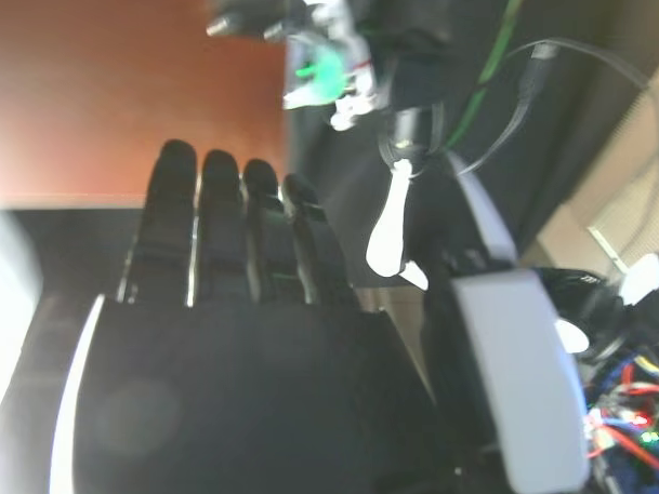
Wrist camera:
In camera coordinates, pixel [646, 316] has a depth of 14 inches.
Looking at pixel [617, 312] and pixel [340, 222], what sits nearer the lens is pixel [617, 312].
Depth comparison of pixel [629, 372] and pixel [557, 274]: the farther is pixel [557, 274].
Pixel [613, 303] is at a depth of 15 inches.
